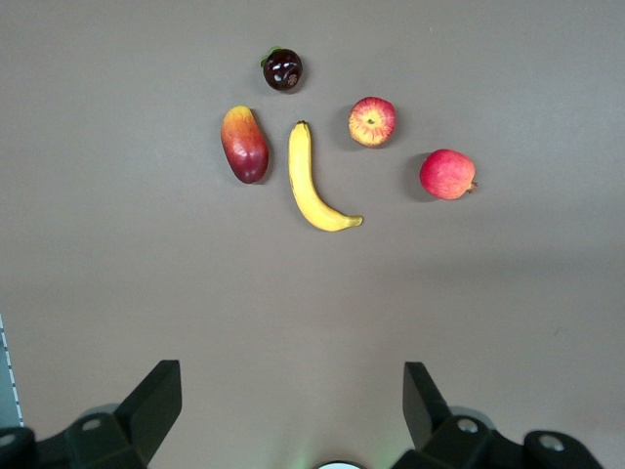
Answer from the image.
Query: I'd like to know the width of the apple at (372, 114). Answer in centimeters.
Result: Around 6.7 centimeters.
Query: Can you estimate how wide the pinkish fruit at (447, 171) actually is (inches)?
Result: Around 3.0 inches.
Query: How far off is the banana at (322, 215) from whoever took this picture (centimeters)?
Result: Around 61.6 centimeters.
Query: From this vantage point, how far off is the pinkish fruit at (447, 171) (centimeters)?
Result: Around 54.8 centimeters.
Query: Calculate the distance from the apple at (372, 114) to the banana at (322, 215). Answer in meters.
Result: Around 0.172 meters.
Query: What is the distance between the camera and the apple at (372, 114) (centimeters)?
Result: Around 55.0 centimeters.
